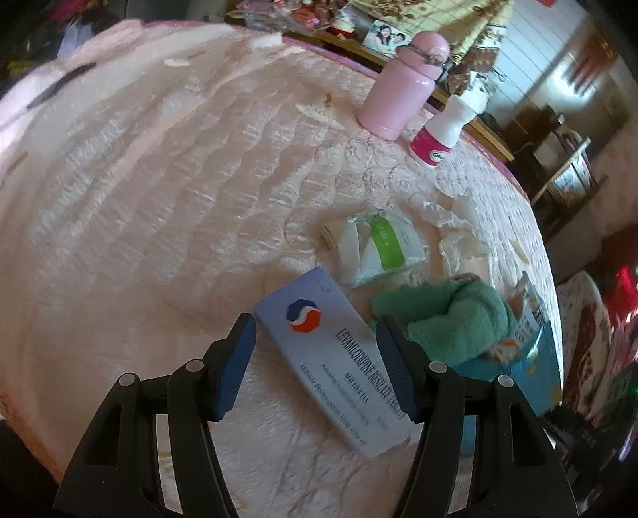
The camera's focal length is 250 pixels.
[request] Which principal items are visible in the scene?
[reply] White box, green cloth, pink bottle, white spray bottle, plastic packet, black gripper
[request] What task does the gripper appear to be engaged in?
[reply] Reaching for or handling a white box
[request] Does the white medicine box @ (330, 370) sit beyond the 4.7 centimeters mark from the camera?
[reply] yes
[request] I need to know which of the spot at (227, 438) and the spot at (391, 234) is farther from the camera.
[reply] the spot at (391, 234)
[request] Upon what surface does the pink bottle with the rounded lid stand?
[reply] A quilted, pale pink cover
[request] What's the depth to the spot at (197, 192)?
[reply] 16.2 centimeters
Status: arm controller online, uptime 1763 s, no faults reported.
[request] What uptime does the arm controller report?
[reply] 1763 s
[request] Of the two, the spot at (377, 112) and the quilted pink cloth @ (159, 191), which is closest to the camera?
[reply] the quilted pink cloth @ (159, 191)
